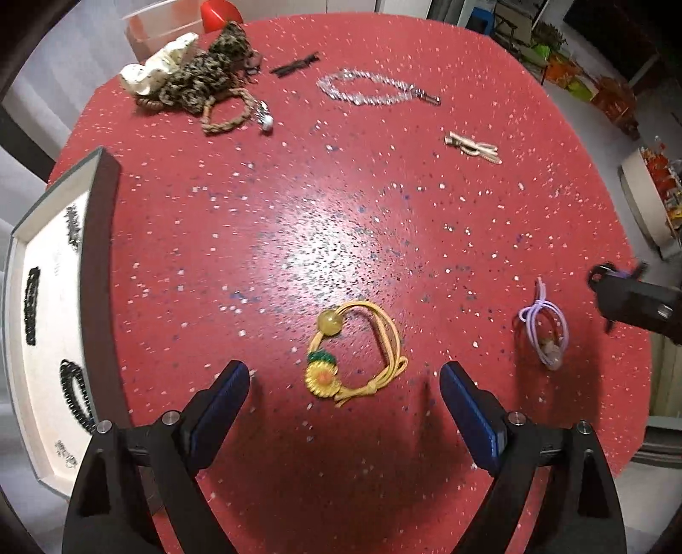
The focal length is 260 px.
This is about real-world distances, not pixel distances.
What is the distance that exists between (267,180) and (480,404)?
176mm

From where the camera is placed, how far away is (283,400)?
5.39 inches

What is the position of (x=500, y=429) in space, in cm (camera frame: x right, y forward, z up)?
(5.1, 6.6, -4.5)

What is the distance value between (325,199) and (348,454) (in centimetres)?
15.8

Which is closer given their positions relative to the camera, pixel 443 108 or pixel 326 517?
pixel 326 517

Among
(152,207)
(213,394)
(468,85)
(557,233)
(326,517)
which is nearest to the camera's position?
(213,394)

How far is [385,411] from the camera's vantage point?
139 mm

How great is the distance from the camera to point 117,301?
13.9cm

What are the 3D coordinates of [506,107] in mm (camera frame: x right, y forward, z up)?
(191, 208, 216)

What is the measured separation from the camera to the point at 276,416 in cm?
13.5

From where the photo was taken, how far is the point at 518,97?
219 mm

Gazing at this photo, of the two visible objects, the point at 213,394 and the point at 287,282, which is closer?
the point at 213,394

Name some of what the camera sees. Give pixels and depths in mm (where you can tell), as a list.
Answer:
- clear bead chain (375,90)
- braided bracelet (226,115)
- white jewelry tray (100,273)
- yellow sunflower hair tie (352,356)
- beige hair clip (471,147): 183 mm

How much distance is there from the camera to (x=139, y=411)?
0.126 metres

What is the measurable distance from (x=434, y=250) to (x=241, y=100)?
8.36 inches

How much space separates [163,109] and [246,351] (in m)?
0.266

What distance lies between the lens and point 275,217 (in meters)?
0.158

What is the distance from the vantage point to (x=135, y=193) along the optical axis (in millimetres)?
157
